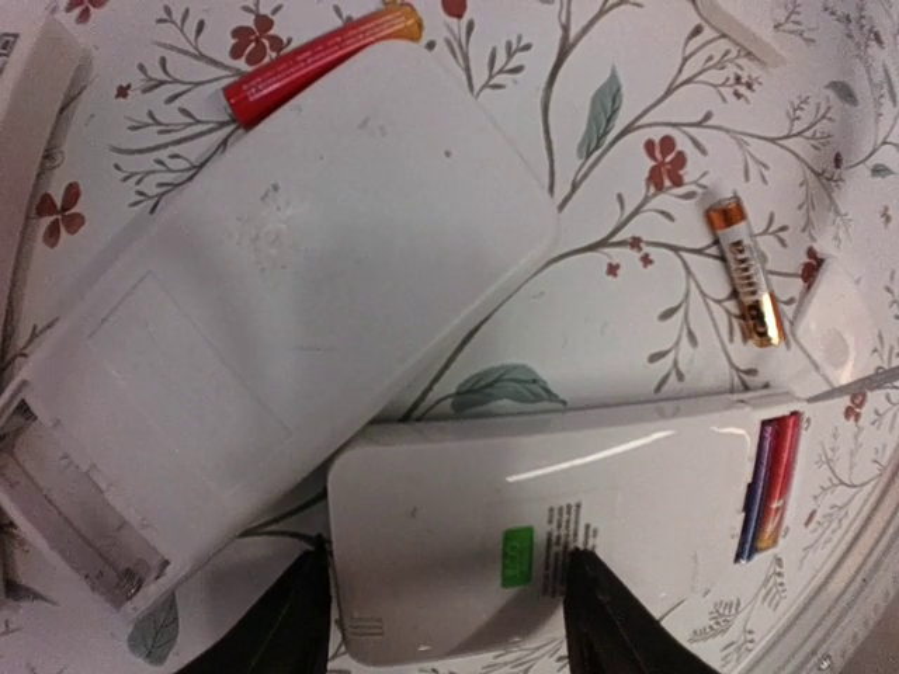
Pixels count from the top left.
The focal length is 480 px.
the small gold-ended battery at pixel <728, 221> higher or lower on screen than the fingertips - higher
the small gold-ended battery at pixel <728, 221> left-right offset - 7.3 centimeters to the right
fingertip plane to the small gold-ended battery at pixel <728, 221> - 4.8 centimeters
